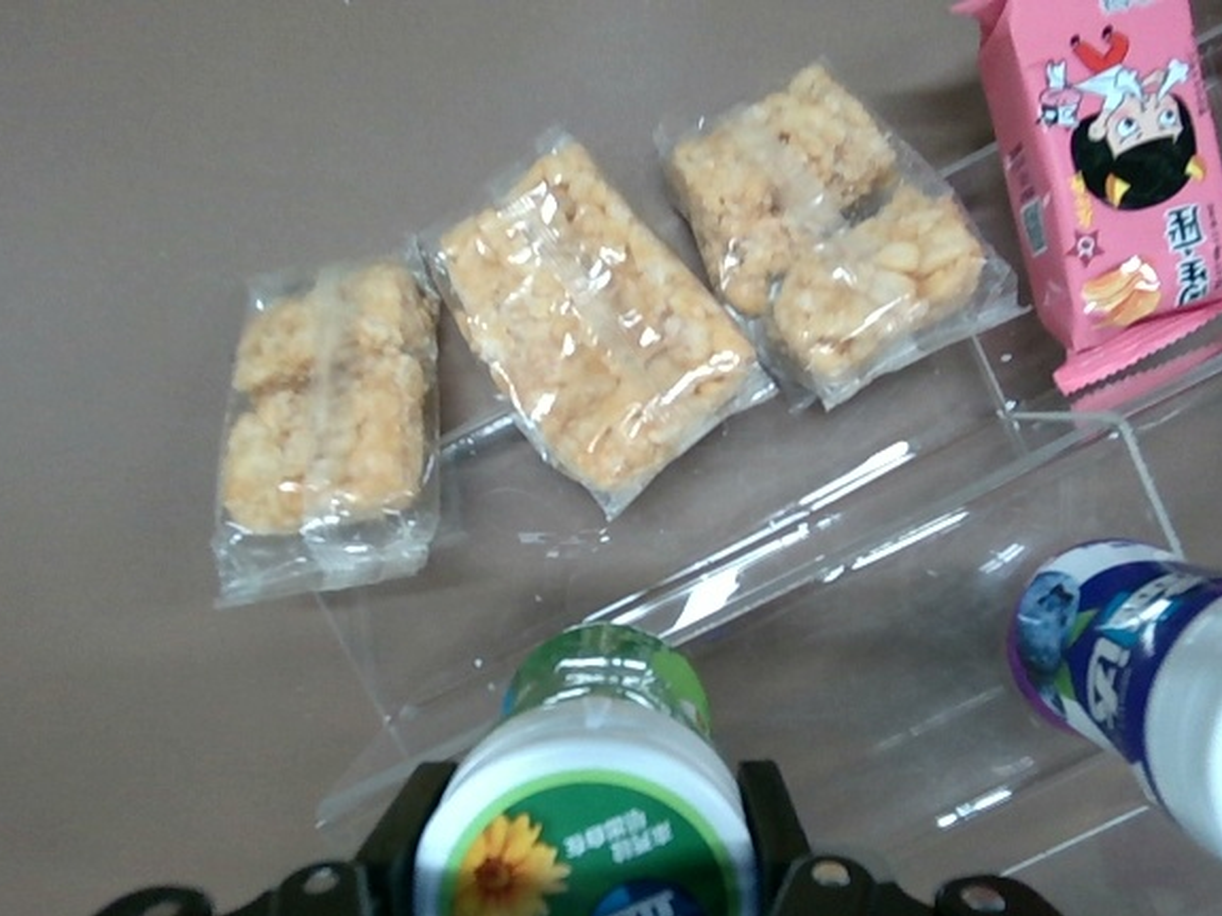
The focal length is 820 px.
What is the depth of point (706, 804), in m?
0.120
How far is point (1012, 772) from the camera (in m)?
0.298
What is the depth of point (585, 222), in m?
0.257
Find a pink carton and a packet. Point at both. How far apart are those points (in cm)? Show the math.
Pink carton: pixel (1097, 100), depth: about 21.9 cm
Packet: pixel (328, 489), depth: about 24.1 cm
Difference in the image plane: about 24.0 cm
Depth difference = 24.1 - 21.9 = 2.2 cm
Distance = sqrt(difference in the image plane^2 + depth difference^2) = sqrt(24.0^2 + 2.2^2) = 24.1 cm
